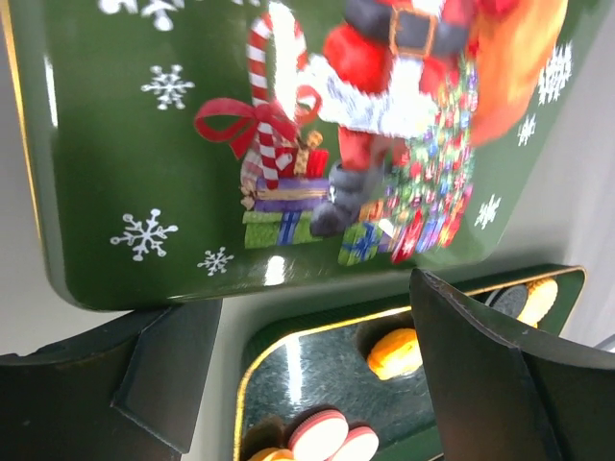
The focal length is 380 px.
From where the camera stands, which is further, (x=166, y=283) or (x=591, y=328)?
(x=591, y=328)

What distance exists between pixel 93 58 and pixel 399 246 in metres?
0.10

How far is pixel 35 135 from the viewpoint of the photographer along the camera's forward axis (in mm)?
74

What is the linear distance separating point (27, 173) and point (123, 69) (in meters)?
0.08

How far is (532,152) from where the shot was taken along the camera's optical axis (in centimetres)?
14.5

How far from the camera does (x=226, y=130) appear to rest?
0.09 meters

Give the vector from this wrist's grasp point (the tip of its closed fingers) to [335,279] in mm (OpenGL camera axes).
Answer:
(7, 3, 25)

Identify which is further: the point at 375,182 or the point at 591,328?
the point at 591,328

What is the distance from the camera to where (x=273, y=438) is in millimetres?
240

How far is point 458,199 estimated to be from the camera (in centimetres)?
13.5

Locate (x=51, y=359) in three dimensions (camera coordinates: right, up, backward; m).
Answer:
(-0.044, -0.022, -0.063)

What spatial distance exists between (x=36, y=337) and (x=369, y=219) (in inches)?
5.41

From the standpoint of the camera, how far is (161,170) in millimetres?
85

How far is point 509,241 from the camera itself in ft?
0.92

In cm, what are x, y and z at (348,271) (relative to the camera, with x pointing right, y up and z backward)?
(1.2, -1.3, -12.5)

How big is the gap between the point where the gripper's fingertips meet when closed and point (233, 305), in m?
0.06

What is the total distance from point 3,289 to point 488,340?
159mm

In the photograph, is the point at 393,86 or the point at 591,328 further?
the point at 591,328

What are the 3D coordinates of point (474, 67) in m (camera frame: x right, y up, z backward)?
(0.047, 0.047, -0.108)

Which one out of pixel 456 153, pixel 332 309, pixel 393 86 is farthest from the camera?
pixel 332 309

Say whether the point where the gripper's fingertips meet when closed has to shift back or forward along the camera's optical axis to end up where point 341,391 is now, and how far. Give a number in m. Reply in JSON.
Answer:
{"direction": "forward", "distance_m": 0.104}

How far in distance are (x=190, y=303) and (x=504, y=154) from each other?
12.0cm

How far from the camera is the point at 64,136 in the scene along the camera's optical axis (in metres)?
0.07

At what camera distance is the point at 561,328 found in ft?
1.13

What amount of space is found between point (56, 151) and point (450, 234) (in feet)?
0.41

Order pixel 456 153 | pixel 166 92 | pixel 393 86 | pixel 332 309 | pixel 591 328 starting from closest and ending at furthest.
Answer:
1. pixel 166 92
2. pixel 393 86
3. pixel 456 153
4. pixel 332 309
5. pixel 591 328

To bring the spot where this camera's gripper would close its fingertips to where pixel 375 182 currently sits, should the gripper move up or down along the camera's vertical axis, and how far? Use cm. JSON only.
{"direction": "up", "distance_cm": 3.3}
